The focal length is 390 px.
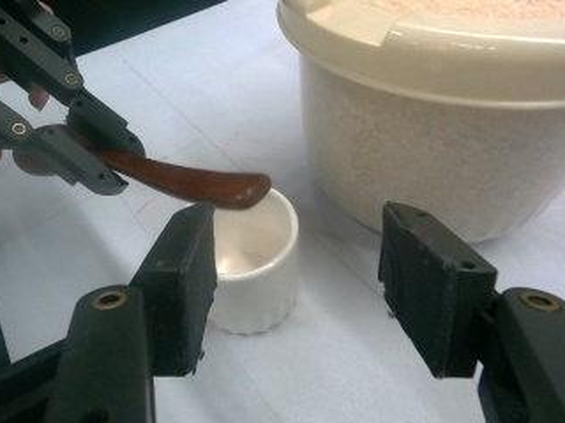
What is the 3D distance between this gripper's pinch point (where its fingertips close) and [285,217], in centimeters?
9.1

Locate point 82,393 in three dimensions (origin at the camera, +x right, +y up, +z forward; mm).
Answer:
(-26, -24, 48)

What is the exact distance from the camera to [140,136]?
13.98 inches

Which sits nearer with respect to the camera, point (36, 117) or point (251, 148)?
point (251, 148)

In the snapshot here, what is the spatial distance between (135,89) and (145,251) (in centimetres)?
22.3

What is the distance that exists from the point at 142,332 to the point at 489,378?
6.2 cm

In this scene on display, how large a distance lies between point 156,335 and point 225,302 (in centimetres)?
12.1

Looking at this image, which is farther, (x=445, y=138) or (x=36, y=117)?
(x=36, y=117)

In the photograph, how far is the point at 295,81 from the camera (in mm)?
400

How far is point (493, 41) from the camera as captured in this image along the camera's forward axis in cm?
13.6

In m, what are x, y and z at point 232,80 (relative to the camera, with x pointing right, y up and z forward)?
(-0.054, 0.141, 0.408)

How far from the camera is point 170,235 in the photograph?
83 millimetres

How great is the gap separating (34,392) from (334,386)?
0.576 feet

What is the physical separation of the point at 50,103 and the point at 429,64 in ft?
1.293

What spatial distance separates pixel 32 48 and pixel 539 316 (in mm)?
203

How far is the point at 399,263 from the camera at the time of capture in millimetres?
91

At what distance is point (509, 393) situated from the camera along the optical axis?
6.5 cm

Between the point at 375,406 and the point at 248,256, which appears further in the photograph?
the point at 248,256

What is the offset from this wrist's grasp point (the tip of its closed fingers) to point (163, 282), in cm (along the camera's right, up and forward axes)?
(-2.5, -0.7, -4.3)

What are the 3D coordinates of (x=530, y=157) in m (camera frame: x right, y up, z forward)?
(0.114, 0.025, 0.181)

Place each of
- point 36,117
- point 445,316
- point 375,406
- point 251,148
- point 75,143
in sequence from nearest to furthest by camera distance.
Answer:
1. point 445,316
2. point 75,143
3. point 375,406
4. point 251,148
5. point 36,117

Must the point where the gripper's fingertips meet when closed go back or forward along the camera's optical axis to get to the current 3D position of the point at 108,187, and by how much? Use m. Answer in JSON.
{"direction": "forward", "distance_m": 0.055}

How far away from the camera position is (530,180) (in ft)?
0.641

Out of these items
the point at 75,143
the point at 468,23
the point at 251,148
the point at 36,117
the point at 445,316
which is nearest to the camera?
the point at 445,316

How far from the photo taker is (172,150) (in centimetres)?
34.0

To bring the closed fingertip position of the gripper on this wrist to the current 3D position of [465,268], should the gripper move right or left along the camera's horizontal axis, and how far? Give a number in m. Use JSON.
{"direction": "right", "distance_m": 0.030}

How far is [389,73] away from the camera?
152mm
